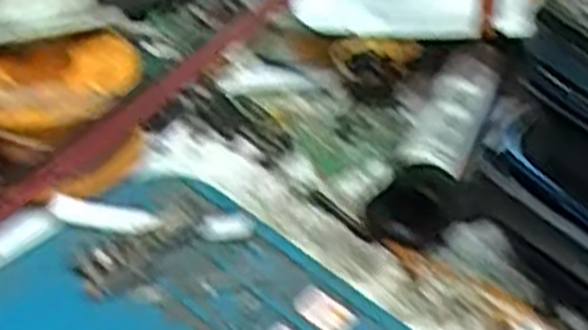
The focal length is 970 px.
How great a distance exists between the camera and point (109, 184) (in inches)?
11.12

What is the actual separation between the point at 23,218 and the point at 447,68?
13.0cm

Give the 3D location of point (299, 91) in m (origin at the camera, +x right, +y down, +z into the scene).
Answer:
(0.002, -0.024, 0.313)

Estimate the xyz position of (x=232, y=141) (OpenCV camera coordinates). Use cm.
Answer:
(-1.9, -0.7, 29.8)

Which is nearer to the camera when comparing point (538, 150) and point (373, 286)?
point (538, 150)

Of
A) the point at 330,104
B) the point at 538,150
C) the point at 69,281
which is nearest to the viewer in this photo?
the point at 538,150

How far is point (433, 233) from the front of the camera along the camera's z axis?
26.3cm

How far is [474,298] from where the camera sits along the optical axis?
25.1 centimetres

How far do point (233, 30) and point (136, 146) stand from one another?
59 millimetres

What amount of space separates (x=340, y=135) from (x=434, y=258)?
5.4 centimetres

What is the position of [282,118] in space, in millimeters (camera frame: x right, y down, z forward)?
(-4, -15, 303)

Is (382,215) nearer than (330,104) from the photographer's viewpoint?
Yes

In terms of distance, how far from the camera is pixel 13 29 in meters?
0.274

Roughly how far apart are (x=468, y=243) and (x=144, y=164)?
9.8 cm

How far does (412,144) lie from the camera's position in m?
0.262

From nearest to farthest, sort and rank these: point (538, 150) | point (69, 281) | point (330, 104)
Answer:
point (538, 150)
point (69, 281)
point (330, 104)

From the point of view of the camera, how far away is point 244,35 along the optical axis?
0.326m

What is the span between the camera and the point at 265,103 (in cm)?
30.9

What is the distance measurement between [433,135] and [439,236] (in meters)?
0.028

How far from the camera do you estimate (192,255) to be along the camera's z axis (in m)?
0.261

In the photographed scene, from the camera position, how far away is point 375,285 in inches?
10.02

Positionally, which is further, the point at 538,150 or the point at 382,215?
the point at 382,215

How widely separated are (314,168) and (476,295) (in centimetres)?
6.3
